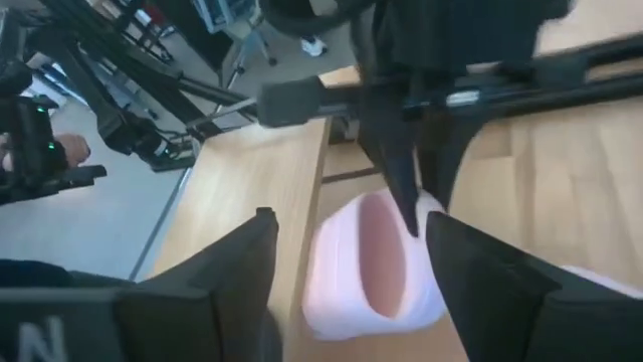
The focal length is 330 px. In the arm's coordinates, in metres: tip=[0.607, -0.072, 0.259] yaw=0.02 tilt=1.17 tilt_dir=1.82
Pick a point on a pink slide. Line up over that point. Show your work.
Pink slide: at (372, 295)
Where the gripper would land: below the image
Gap right in the image ≈ -0.038 m
Gap up in the image ≈ 0.034 m
Image right, in the arm's axes = (cos(yaw), sin(yaw)) = (cos(0.02), sin(0.02)) = (1.000, 0.020)
Image up, in the arm's axes = (-sin(yaw), cos(yaw)) = (-0.020, 1.000)
Move = gap right × image right + gap up × image up = -0.038 × (1.000, 0.020) + 0.034 × (-0.020, 1.000) = (-0.039, 0.033) m
Target = tip + move = (0.607, -0.072) + (-0.039, 0.033) = (0.568, -0.039) m
Length of the move = √((-0.039)² + 0.033²) = 0.051 m
Lined up to begin with (within 0.02 m)? 0.051 ≥ 0.02, so no
